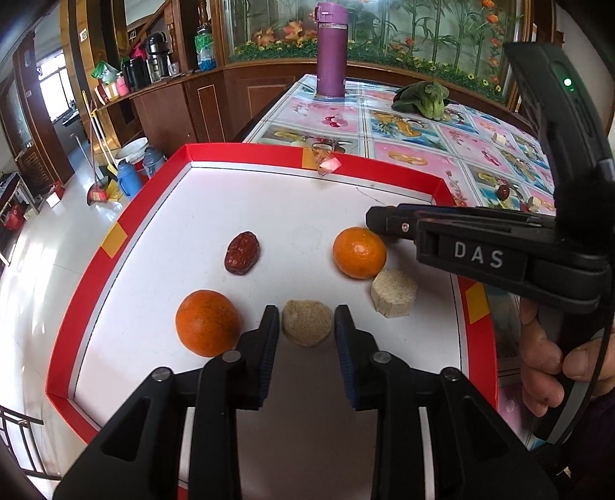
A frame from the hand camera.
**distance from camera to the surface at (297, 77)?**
Maybe 102.0cm.

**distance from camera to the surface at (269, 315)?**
Maybe 10.8cm.

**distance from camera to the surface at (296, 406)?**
Maybe 10.2cm.

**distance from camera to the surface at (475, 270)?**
Maybe 6.4cm.

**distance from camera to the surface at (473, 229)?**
Maybe 6.3cm.

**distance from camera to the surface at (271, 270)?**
Maybe 15.1cm.

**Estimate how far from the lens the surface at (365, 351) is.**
8.3cm.

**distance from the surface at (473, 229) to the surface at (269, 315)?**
Around 9.3cm.

